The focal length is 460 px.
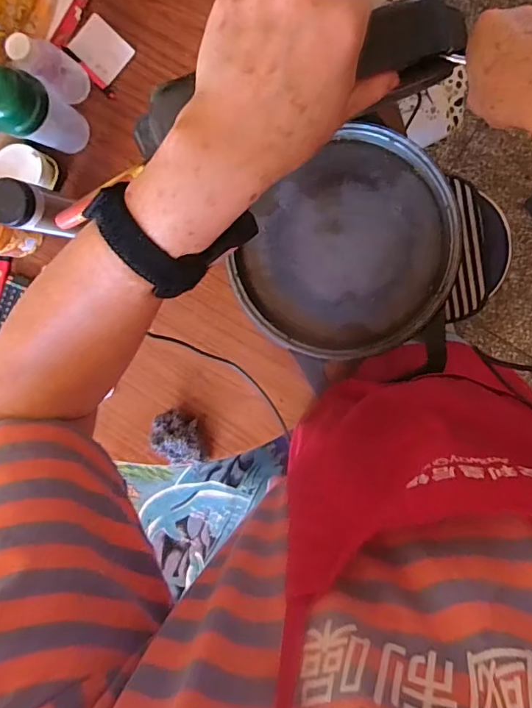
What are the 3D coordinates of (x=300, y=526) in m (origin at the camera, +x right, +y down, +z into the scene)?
(0.023, 0.105, 0.294)

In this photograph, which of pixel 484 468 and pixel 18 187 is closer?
pixel 484 468

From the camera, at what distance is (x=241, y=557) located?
0.288 m

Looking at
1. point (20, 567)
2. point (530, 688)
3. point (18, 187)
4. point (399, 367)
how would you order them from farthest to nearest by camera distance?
point (399, 367)
point (18, 187)
point (20, 567)
point (530, 688)

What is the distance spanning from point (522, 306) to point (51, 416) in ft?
4.592

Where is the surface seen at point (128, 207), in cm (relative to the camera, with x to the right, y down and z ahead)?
(-7.3, -8.0, 24.7)

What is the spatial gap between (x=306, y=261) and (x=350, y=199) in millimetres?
112

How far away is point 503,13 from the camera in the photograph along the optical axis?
0.295 metres

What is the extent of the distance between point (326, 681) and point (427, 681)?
44 millimetres

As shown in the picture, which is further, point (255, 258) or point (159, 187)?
point (255, 258)

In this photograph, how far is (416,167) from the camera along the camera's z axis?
611mm

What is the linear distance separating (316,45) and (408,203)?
1.498 feet

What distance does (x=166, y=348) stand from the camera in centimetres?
79.2

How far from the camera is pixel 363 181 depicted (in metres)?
0.635

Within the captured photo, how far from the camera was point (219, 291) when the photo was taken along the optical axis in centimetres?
74.1

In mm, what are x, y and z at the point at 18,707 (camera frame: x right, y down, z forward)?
(-101, 145, 217)

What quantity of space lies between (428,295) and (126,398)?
0.525m

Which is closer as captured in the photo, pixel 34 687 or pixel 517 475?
pixel 34 687

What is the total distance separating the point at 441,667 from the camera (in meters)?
0.213

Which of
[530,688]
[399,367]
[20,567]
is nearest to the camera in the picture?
[530,688]

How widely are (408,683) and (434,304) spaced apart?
0.509 metres

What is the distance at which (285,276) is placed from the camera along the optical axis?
684 mm

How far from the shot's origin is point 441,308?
629 millimetres
